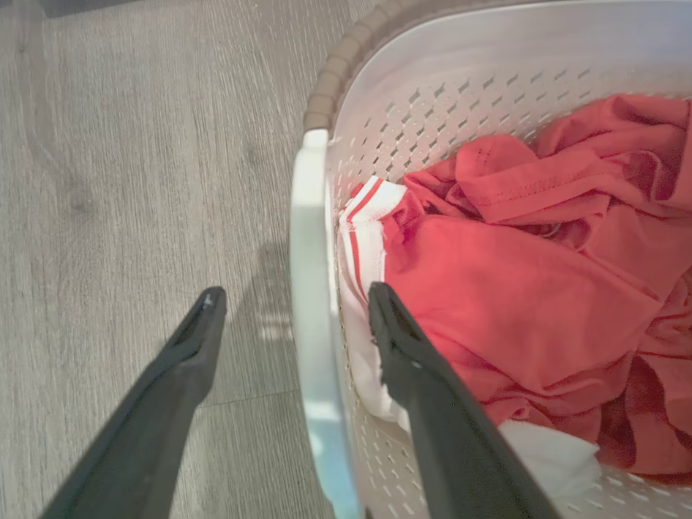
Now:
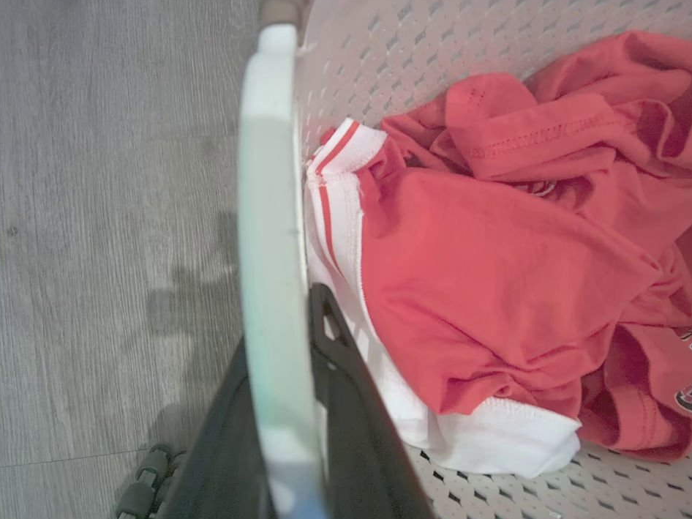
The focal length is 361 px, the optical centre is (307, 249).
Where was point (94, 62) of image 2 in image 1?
[118, 301]
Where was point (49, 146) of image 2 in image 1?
[61, 427]
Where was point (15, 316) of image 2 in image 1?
out of view
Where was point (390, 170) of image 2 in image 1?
moved
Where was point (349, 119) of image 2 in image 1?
moved
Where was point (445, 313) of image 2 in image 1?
moved
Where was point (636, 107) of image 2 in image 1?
moved
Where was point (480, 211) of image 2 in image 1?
moved
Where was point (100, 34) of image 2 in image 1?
[125, 260]
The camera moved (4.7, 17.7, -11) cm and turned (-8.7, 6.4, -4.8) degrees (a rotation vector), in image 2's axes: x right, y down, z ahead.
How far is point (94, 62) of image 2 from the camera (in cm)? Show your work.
Match in image 1: (118, 301)
Lens distortion: small
With the camera's turn undone = (118, 301) rotated by (8.7, -6.4, 4.8) degrees = (63, 229)
Shift in y = 229 - 62 = 167 px
Pixels from centre = 229 - 249 = -20 px
Depth = (focal length * move down - pixels from centre * move ahead) / shift = (361 * 17.7 - (-20) * (-11)) / 167 = (6389.7 - 220) / 167 = 6169.7 / 167 = 36.9 cm
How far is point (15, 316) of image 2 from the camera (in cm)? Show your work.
Match in image 1: out of view, so can't triangulate
Depth ≈ 34.8 cm
